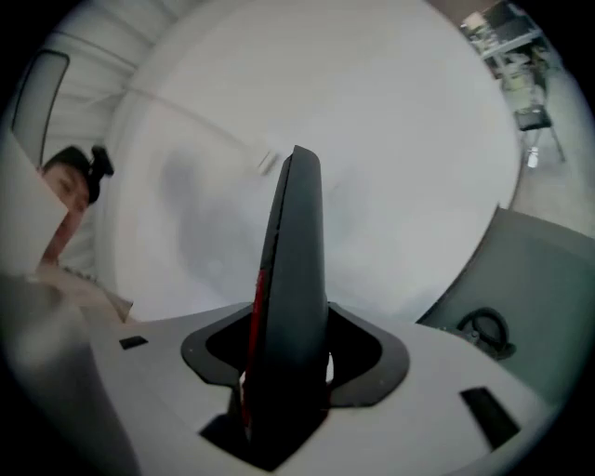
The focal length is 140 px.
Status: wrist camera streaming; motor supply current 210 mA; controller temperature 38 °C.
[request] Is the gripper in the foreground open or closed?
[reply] It appears to be closed.
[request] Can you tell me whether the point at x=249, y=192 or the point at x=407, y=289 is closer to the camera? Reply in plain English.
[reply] The point at x=249, y=192 sits closer.
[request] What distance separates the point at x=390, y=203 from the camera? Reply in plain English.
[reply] Around 19.1 inches.
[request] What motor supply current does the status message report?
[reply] 210 mA
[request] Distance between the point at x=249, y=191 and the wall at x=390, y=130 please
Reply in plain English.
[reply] About 22.9 inches apart.
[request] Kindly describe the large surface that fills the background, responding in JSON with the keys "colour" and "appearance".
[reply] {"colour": "white or pale grey", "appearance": "plain and mostly featureless"}
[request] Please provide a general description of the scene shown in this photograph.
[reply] The photograph is a wide-angle view with dark, rounded corners, dominated by a large, pale, plain surface. A dark upright piece with a red edge stands in the centre foreground, mounted on a light-coloured base. Part of a person wearing dark headgear is visible at the left, and some cluttered equipment appears at the upper right.
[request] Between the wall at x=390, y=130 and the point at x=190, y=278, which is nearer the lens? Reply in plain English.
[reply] I'd say the wall at x=390, y=130.
